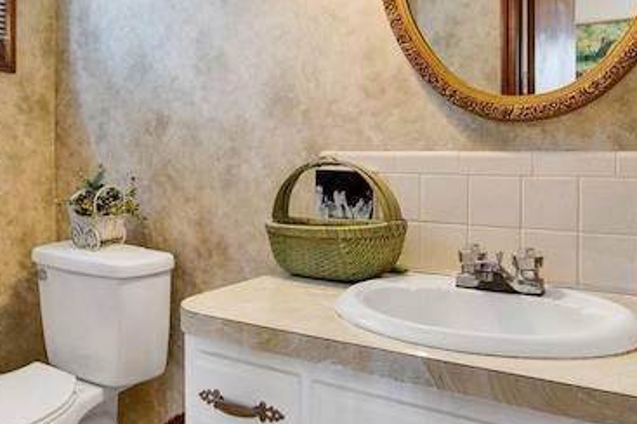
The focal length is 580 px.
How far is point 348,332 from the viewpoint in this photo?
0.97 metres

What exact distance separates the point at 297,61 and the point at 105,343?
96 cm

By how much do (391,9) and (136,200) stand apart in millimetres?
1020

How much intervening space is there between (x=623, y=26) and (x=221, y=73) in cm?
105

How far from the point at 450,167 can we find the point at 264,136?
0.55 metres

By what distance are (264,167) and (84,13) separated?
3.14 ft

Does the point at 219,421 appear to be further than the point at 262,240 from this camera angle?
No

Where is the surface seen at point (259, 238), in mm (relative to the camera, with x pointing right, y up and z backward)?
(-175, -75, -1709)

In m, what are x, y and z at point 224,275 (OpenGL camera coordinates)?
(-0.29, -0.19, -1.78)

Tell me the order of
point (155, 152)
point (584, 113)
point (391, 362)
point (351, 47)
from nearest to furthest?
point (391, 362) → point (584, 113) → point (351, 47) → point (155, 152)

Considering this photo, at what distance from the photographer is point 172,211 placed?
1.86m

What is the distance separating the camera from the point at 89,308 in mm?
1678

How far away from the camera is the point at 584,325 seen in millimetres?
1092

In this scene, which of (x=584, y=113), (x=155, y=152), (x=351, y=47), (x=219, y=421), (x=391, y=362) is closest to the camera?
(x=391, y=362)

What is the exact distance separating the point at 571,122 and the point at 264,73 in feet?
2.67

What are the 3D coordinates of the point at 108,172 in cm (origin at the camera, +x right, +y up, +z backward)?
(-73, 14, -199)

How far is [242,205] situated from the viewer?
5.68 feet

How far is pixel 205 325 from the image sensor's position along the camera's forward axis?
1.07 meters

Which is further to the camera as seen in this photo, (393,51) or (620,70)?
(393,51)

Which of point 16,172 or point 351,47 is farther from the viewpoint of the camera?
point 16,172

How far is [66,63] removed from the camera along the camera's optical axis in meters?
2.07

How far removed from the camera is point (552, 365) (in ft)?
2.77

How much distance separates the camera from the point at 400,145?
1477mm
